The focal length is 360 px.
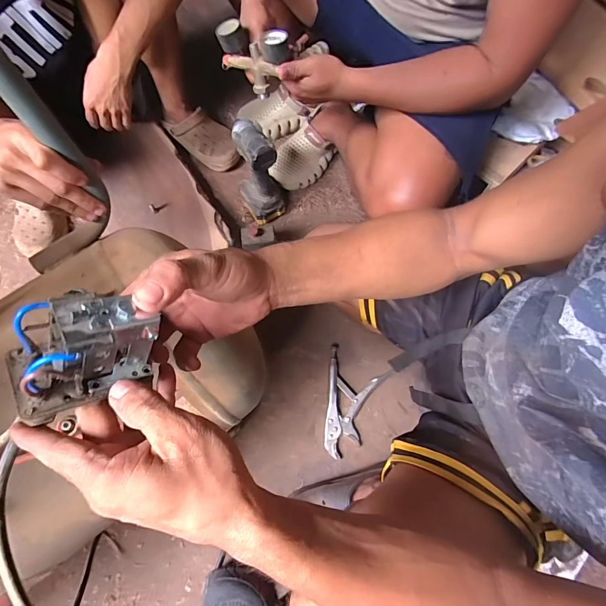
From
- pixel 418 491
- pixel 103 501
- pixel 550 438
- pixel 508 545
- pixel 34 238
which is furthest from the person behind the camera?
pixel 34 238

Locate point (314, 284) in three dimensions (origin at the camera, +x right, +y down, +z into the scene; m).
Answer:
(0.011, -0.017, 0.332)

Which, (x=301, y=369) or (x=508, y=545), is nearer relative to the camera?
(x=508, y=545)

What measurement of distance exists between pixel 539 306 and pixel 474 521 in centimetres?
25.1

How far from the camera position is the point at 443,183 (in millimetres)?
584

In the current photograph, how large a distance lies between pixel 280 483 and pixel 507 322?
51.3 centimetres

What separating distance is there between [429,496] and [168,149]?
95.1 centimetres

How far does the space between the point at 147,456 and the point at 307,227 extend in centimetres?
77.3

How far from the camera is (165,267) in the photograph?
0.735 ft

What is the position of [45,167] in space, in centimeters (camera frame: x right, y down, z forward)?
(-25.3, -13.2, 35.2)

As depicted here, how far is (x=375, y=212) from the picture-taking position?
2.086ft

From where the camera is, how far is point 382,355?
2.657 ft

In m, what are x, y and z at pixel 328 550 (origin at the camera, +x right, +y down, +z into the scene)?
(0.017, 0.161, 0.234)

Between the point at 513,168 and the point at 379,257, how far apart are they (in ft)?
1.904

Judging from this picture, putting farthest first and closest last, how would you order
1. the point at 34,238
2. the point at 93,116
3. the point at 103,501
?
the point at 34,238
the point at 93,116
the point at 103,501

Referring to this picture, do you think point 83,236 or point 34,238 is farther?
point 34,238

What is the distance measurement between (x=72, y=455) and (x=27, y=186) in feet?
1.029

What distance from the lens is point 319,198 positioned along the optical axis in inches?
37.00

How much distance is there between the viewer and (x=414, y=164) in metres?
0.577

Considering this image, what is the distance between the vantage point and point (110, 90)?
0.655 metres

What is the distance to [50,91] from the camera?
734mm

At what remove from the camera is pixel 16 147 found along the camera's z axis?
0.355 metres

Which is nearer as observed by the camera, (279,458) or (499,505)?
(499,505)
